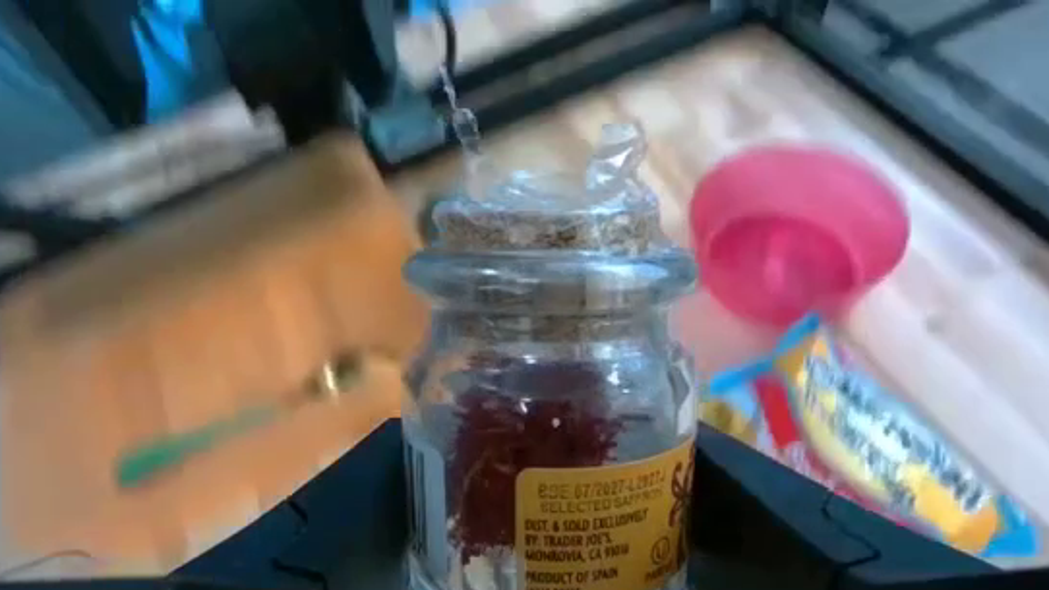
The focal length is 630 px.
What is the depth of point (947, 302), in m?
0.367
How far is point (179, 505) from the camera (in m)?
0.380
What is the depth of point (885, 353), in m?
0.358
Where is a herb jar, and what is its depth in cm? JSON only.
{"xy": [552, 374], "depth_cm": 6.7}
